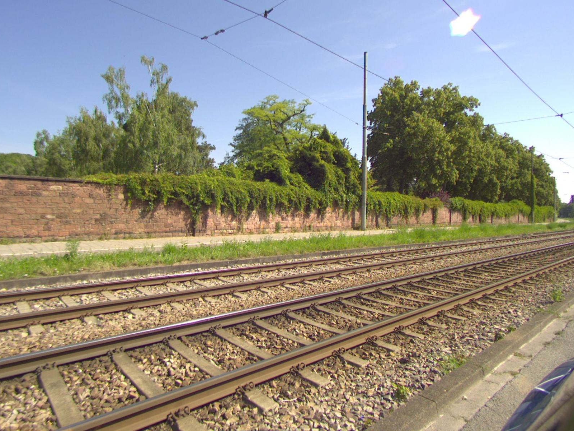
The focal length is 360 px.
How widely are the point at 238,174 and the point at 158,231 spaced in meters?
5.95

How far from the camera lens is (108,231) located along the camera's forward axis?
1278 centimetres

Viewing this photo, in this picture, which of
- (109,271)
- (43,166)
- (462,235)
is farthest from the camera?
(43,166)

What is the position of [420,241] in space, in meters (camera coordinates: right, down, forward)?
(6.06, 1.16, 16.73)

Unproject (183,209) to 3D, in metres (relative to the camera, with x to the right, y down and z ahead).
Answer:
(-4.39, -0.22, 14.74)

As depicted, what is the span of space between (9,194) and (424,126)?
34634mm

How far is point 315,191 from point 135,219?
35.2ft

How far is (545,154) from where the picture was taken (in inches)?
3214

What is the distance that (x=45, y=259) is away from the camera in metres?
7.22

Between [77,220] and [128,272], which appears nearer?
[128,272]

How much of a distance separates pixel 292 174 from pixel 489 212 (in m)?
35.8

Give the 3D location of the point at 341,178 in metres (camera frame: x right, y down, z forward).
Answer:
(3.39, -2.26, 22.85)

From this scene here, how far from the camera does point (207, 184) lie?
15.4 metres

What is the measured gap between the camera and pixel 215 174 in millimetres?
17379

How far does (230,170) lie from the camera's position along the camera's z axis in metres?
18.6

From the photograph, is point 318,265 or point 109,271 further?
point 318,265

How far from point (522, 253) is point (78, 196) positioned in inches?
645

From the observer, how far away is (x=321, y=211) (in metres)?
21.9

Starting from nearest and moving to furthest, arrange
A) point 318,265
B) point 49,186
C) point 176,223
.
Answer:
point 318,265 → point 49,186 → point 176,223

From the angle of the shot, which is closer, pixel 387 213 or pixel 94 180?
pixel 94 180

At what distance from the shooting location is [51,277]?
6.52 metres

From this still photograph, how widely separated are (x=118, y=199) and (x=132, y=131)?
1740 cm

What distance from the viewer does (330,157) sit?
74.7 ft
